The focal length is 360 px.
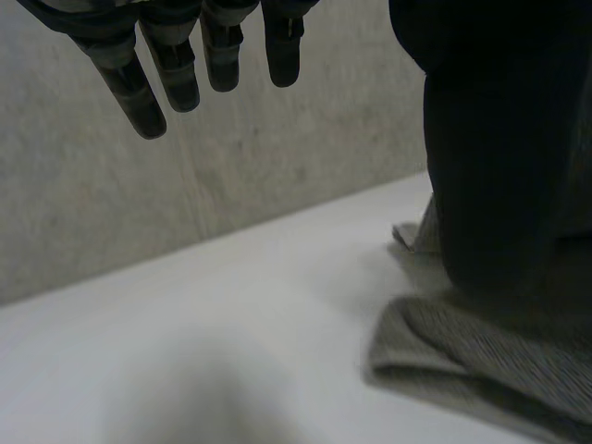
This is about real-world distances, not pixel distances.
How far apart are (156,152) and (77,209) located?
14.6 cm

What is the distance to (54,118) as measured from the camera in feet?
1.661

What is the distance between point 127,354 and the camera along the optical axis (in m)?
0.355

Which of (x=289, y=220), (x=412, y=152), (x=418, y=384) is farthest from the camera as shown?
(x=412, y=152)

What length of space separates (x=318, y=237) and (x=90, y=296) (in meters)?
0.338

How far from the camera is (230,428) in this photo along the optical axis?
0.821 ft

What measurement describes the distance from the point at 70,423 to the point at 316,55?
666 mm

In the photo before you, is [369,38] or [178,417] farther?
[369,38]

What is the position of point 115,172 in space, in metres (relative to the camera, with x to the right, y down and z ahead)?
(-0.279, -0.081, 0.556)

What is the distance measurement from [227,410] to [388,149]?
0.685m

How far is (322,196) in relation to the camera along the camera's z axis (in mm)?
750

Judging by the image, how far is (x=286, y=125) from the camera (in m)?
0.685

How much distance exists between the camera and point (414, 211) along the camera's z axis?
602 mm

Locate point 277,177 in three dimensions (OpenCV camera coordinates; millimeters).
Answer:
(-36, -91, 694)

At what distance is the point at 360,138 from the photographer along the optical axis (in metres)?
0.775

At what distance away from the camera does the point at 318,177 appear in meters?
0.739

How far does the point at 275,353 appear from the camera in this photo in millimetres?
319

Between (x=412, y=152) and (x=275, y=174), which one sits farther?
(x=412, y=152)

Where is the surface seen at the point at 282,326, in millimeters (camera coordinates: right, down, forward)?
(-14, 100, 355)

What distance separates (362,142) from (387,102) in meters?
0.111

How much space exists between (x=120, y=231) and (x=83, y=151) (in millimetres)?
131

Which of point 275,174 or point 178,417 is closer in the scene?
point 178,417

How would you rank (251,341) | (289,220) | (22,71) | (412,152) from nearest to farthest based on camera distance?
(251,341)
(22,71)
(289,220)
(412,152)
